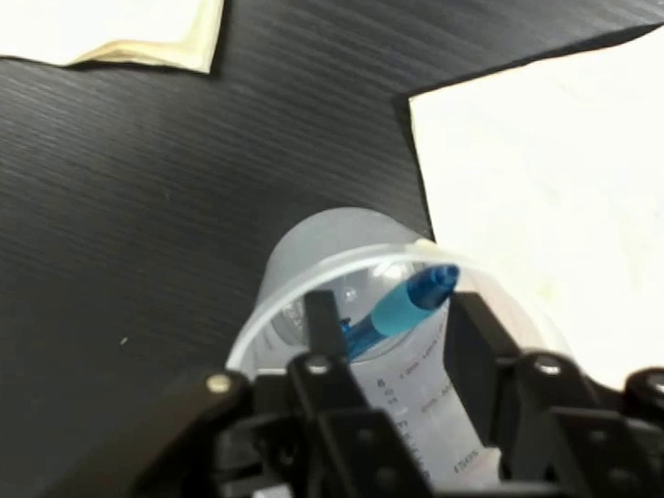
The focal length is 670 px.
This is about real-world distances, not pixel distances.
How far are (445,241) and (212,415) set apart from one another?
0.171m

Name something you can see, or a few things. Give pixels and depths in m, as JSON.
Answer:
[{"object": "blue pen", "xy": [406, 308], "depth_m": 0.161}]

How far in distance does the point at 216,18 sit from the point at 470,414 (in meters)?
0.149

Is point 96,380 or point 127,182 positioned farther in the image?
point 96,380

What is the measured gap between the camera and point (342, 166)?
0.255m

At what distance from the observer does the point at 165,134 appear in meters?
0.245

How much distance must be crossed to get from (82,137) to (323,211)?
95 mm

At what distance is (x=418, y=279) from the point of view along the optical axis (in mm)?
153

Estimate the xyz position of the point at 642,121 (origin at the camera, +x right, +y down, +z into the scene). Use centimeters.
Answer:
(11.3, -4.7, 25.9)

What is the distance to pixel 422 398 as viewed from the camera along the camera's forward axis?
9.46 inches

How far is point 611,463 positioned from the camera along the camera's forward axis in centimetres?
9.5

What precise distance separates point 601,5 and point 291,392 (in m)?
0.199

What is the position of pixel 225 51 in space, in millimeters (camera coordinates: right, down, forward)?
(-39, -71, 239)

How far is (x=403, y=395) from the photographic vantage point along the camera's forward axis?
247 mm

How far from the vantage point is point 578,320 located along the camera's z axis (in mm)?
278

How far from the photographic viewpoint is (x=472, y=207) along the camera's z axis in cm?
26.1

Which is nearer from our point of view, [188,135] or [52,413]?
[188,135]

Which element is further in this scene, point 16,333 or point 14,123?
point 16,333
